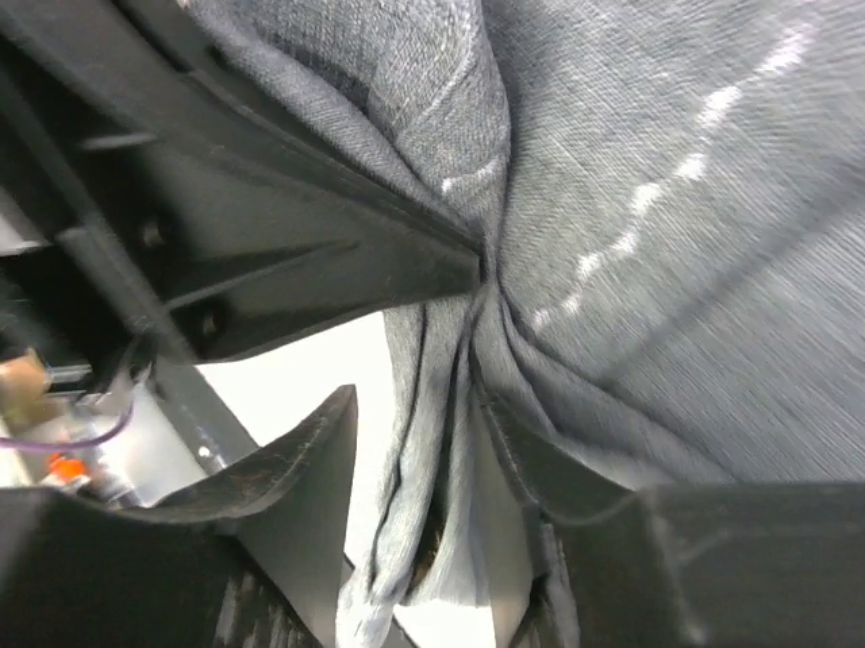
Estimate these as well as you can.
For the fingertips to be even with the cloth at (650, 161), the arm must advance 21 mm.
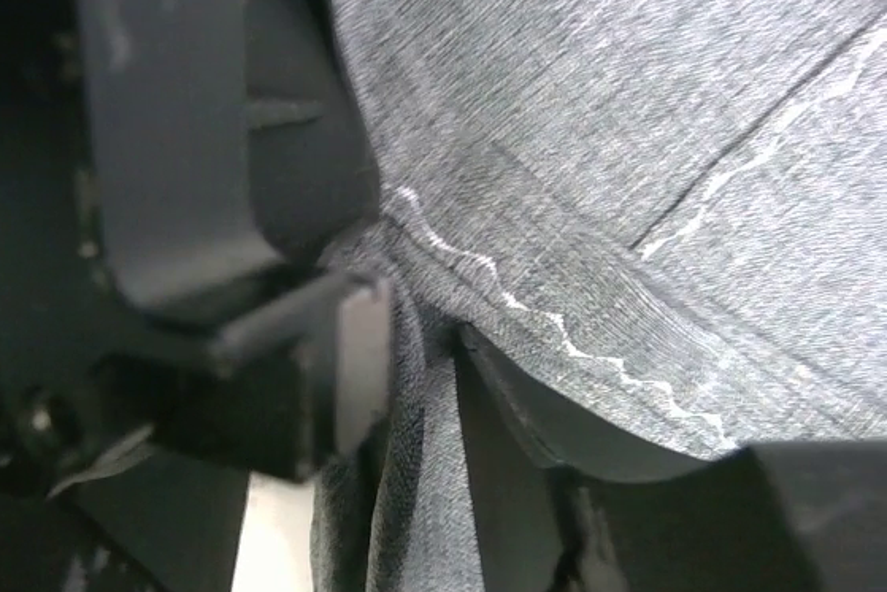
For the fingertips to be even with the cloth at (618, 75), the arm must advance 50 mm.
